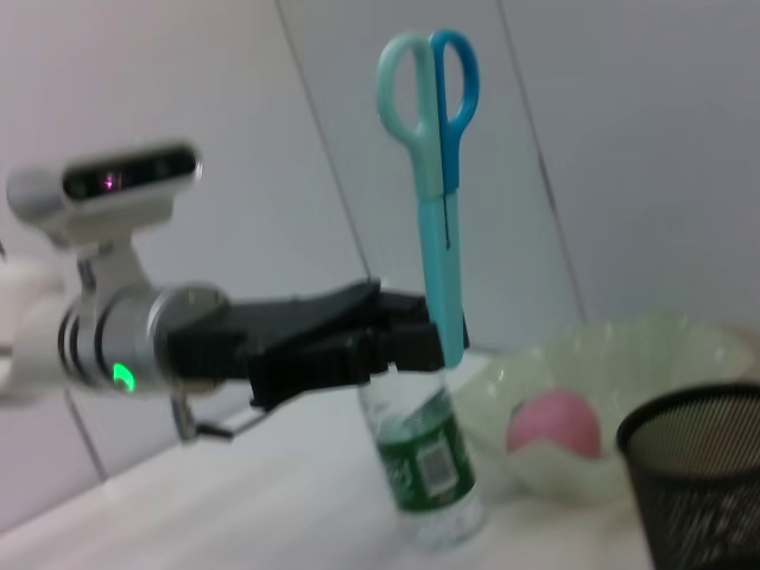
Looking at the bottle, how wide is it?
About 2.1 inches
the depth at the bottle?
About 17.9 inches
